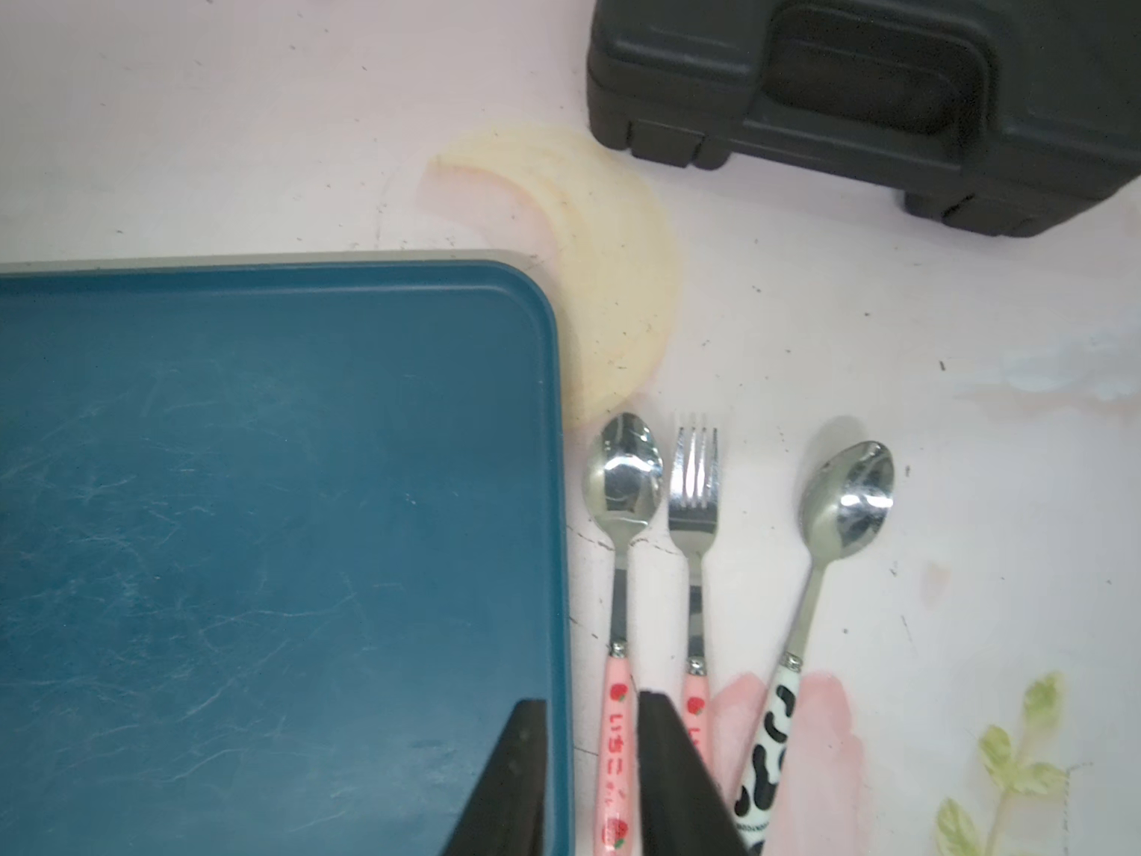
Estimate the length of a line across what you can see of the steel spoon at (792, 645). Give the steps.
True size: about 15.1 cm
Edge pixels: (740, 784), (870, 441)
Size in the image = sqrt((870 - 740)^2 + (784 - 441)^2) = 367 px
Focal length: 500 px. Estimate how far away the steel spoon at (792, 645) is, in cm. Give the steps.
Depth = focal length * true size / size in the image = 500 * 15.1 / 367 = 20.6 cm
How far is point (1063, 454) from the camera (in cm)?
24.8
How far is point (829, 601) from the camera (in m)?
0.23
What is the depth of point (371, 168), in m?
0.26
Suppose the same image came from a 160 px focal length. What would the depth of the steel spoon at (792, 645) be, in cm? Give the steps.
Depth = focal length * true size / size in the image = 160 * 15.1 / 367 = 6.6 cm
